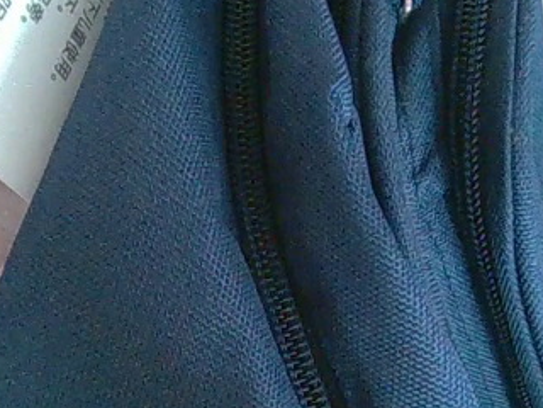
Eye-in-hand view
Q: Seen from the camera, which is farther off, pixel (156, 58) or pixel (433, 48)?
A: pixel (433, 48)
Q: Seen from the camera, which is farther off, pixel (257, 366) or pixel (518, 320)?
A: pixel (518, 320)
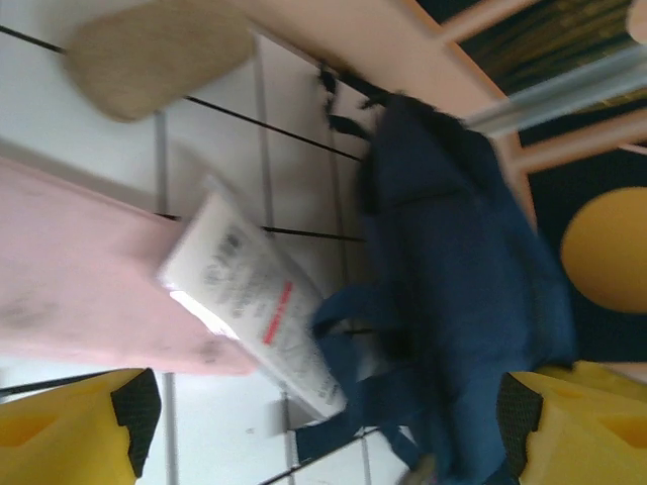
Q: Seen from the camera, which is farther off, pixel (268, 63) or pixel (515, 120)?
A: pixel (515, 120)
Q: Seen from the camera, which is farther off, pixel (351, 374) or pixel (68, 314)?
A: pixel (351, 374)
